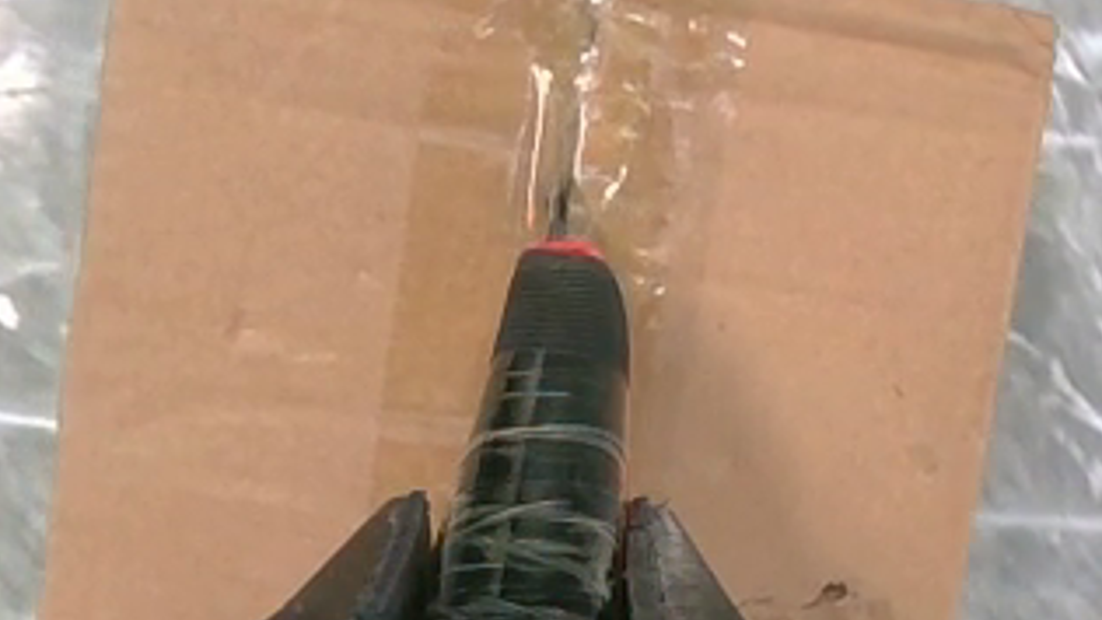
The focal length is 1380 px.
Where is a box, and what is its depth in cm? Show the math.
Pixel: (351, 75)
Endpoints: (80, 295), (988, 418)
Apparent span = sqrt((988 - 80)**2 + (418 - 295)**2) = 916 px
Physical span ~ 15.9 cm
Distance = focal length * physical span / apparent span = 1380 * 15.9 / 916 = 24.0 cm
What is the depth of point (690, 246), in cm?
23.8
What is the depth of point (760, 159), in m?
0.237
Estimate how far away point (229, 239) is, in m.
0.228
